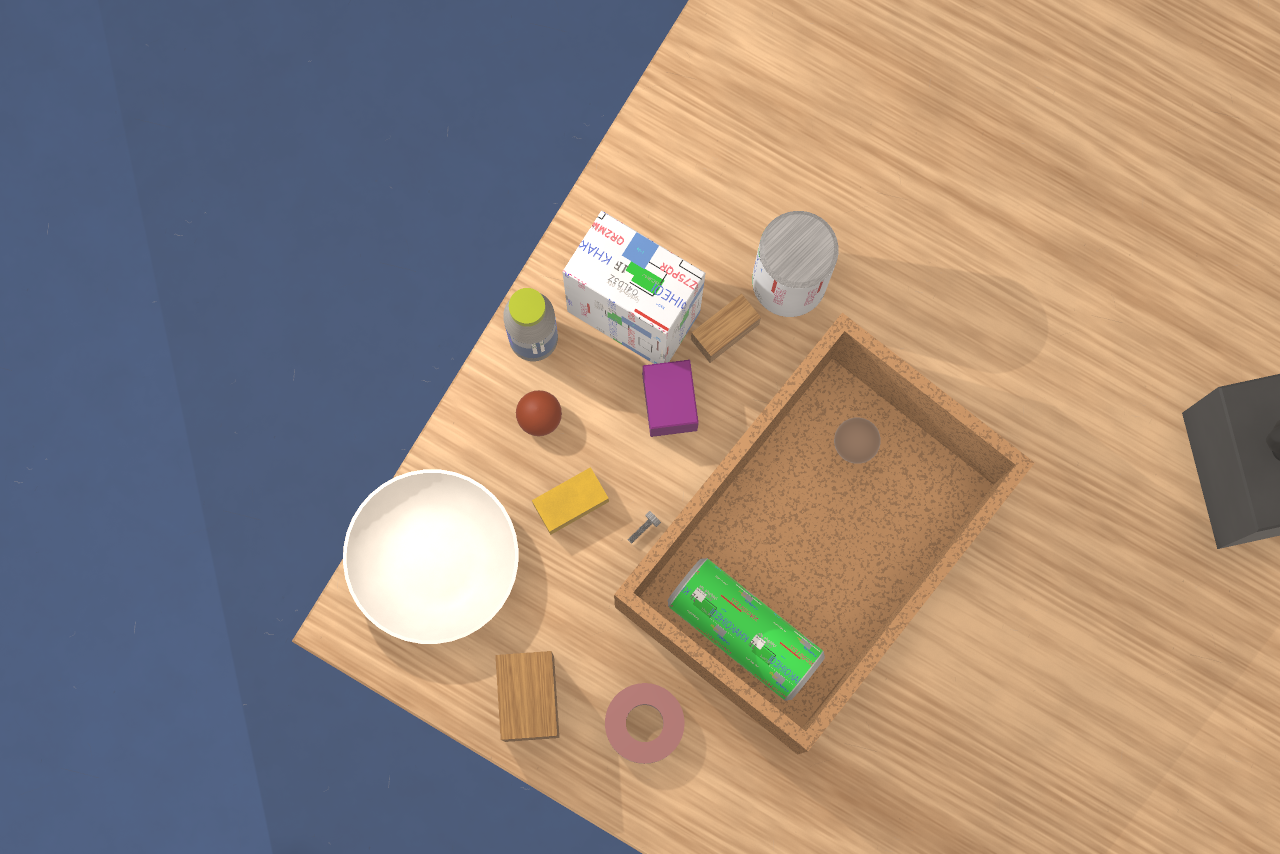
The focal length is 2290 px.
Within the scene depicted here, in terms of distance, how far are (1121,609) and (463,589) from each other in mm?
567

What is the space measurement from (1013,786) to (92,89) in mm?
1623

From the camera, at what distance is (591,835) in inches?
110.51

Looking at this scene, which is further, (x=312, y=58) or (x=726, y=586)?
(x=312, y=58)

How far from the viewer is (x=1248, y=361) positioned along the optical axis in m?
2.007

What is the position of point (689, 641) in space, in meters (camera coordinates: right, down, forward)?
(0.040, 0.173, 1.845)

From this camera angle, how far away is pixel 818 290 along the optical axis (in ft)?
6.331

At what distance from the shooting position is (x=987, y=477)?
1.978 m

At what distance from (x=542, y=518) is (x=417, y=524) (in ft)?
0.363

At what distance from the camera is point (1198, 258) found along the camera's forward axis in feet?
6.634

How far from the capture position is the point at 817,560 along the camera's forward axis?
1974 mm

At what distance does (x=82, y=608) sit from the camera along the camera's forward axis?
285.0cm

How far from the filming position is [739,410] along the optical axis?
1.998m

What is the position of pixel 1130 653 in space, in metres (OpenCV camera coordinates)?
(0.421, 0.195, 1.965)

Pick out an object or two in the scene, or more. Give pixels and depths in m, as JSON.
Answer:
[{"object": "can", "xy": [794, 263], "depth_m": 1.895}, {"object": "bottle", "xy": [530, 325], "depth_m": 1.888}]

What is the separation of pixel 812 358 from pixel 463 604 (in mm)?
368

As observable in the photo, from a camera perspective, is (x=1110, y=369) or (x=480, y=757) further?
(x=480, y=757)
